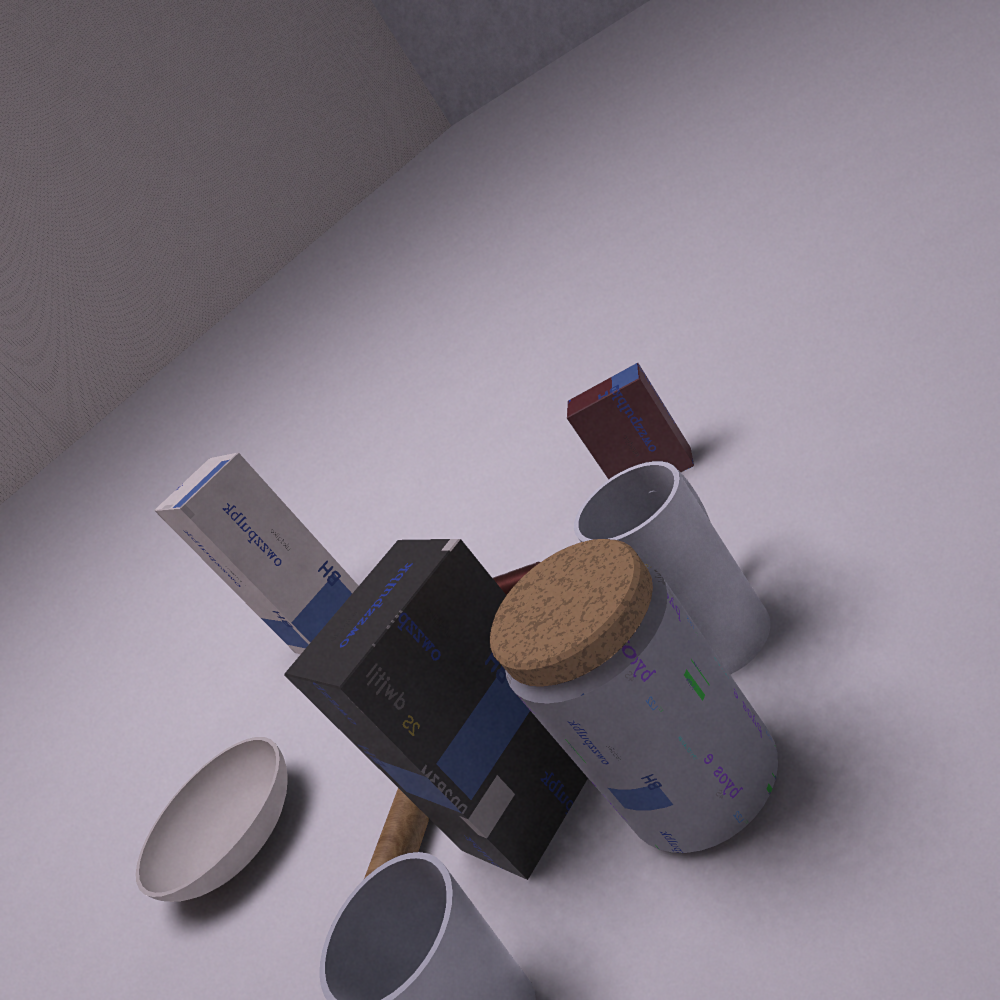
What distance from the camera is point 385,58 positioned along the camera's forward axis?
4741mm

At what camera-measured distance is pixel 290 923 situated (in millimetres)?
553

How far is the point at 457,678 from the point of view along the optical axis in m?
0.444

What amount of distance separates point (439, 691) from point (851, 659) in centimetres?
21.3

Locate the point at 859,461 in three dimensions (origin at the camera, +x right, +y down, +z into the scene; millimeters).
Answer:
(235, -25, 575)

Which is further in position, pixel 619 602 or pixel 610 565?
pixel 610 565

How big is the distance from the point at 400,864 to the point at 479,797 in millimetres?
56

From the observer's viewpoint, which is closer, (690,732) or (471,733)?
(690,732)

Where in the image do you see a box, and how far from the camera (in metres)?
(258, 548), 0.762 metres

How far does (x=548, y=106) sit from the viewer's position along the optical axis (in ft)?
9.963

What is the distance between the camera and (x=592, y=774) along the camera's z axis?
0.405m

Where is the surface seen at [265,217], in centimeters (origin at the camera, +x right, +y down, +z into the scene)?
(-113.8, -137.2, 427.5)

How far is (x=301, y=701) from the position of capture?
2.526 feet

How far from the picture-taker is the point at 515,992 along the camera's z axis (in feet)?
1.295

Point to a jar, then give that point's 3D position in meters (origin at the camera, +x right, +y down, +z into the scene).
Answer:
(635, 695), at (0.057, 0.082, 0.368)

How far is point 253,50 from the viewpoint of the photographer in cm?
426.9

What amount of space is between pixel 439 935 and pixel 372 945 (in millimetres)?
67

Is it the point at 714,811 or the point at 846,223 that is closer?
the point at 714,811

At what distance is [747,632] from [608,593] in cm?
15.2
